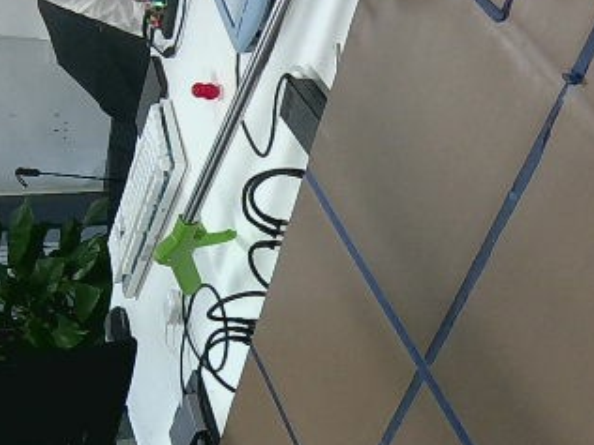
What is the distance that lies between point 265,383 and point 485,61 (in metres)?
0.477

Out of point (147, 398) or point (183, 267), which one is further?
point (147, 398)

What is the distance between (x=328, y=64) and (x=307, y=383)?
328 mm

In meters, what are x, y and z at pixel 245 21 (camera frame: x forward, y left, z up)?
(1.021, 0.059, 0.230)

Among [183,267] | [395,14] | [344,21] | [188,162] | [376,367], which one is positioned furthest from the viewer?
[188,162]

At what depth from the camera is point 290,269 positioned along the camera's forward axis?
2.790ft

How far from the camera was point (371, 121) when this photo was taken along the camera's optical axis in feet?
2.286

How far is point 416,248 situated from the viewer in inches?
25.55

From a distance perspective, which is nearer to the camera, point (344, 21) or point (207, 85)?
point (344, 21)

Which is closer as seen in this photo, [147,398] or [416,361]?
[416,361]

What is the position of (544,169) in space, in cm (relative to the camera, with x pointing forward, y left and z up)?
(52.0, -14.7, 3.1)

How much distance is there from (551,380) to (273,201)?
543mm

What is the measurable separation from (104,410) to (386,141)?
27.93 inches

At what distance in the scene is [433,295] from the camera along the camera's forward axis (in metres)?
0.632

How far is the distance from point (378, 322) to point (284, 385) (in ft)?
0.687

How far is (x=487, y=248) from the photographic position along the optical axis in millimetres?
574

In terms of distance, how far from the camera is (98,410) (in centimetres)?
120.8

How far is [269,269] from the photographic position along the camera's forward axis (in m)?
0.987

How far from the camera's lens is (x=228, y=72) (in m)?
1.155

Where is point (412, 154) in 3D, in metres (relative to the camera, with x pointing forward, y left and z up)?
(0.647, -0.085, 0.050)

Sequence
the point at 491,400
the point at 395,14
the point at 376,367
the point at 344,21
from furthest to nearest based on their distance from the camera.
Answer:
1. the point at 344,21
2. the point at 376,367
3. the point at 395,14
4. the point at 491,400

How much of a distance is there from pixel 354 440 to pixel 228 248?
1.611 feet

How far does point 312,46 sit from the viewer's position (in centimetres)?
93.4
